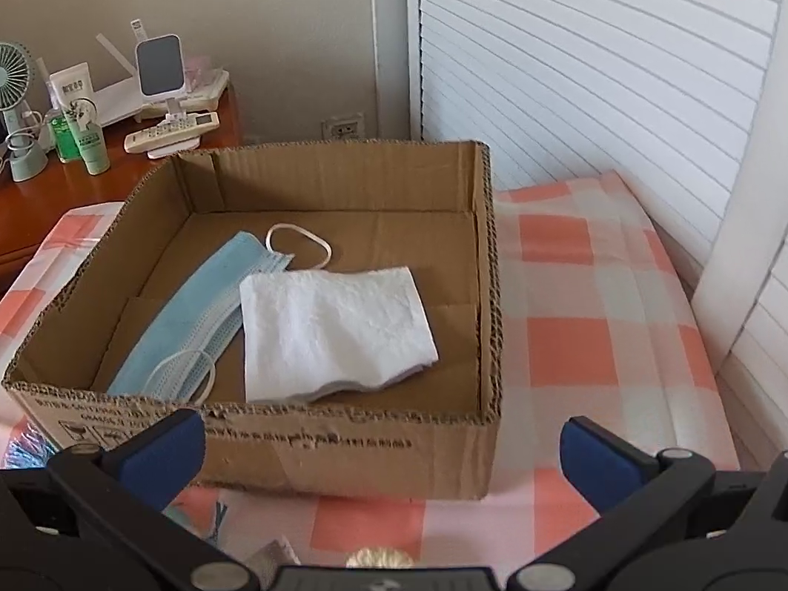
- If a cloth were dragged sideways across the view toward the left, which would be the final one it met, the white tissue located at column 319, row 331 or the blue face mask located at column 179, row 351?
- the blue face mask
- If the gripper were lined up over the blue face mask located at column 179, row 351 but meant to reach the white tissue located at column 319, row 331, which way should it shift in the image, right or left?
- right
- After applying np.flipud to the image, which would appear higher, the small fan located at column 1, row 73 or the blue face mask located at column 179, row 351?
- the blue face mask
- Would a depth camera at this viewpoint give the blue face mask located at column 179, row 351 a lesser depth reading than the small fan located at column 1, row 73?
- yes
